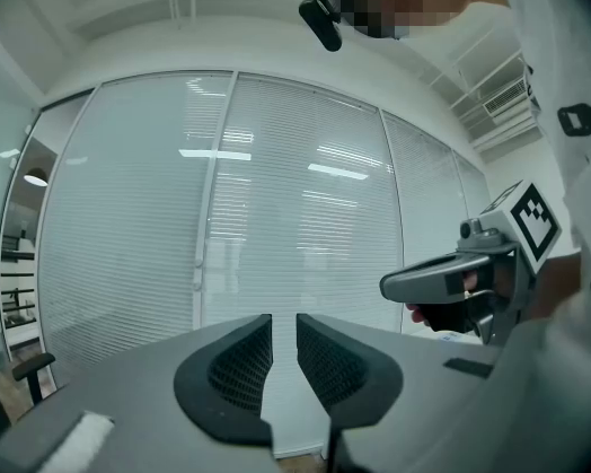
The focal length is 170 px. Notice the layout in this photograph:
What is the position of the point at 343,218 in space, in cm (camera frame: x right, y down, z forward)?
(24.6, -9.2, 86.0)

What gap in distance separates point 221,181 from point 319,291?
0.680 metres

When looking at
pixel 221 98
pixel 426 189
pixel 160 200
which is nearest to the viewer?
pixel 160 200

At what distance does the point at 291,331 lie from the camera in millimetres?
719

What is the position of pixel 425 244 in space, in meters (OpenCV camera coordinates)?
(0.900, 0.057, 1.034)

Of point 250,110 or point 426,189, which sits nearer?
point 250,110

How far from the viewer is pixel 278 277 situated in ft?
2.390

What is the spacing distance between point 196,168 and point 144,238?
0.388 metres

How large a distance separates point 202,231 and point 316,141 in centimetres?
75.6

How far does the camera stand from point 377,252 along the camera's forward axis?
0.900m

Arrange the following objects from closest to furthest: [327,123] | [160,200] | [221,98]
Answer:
[160,200], [221,98], [327,123]

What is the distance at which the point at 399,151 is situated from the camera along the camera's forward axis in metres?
1.080

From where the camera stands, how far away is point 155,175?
0.606m

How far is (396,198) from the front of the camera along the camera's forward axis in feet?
3.276

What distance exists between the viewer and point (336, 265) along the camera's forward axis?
0.817 meters

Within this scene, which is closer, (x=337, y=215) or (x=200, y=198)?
(x=200, y=198)

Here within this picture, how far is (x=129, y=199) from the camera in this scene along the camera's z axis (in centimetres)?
55.7

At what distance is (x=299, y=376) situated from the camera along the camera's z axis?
0.701 meters

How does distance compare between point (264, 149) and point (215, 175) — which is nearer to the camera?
point (215, 175)

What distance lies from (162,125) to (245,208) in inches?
25.40

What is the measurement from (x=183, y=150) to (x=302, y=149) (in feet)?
1.980

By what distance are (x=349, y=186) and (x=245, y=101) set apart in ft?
2.520

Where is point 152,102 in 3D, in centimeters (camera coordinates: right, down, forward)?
(-79.8, -77.2, 61.9)
